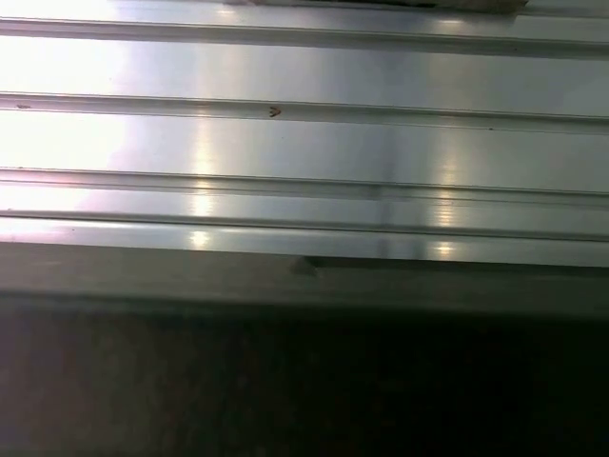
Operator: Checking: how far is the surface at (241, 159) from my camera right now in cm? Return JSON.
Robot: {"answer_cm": 20.2}
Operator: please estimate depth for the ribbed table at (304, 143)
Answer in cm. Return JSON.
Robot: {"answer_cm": 20.2}
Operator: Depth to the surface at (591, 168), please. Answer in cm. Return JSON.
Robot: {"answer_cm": 20.5}
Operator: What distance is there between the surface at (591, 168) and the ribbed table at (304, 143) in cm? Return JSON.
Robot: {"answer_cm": 15.8}
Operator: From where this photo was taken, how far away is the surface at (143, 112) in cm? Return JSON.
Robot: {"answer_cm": 20.1}
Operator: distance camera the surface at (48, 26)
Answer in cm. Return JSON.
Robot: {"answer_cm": 19.7}
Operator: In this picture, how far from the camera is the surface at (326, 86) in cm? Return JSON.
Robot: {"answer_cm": 19.9}
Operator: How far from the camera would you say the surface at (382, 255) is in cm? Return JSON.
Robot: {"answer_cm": 22.4}
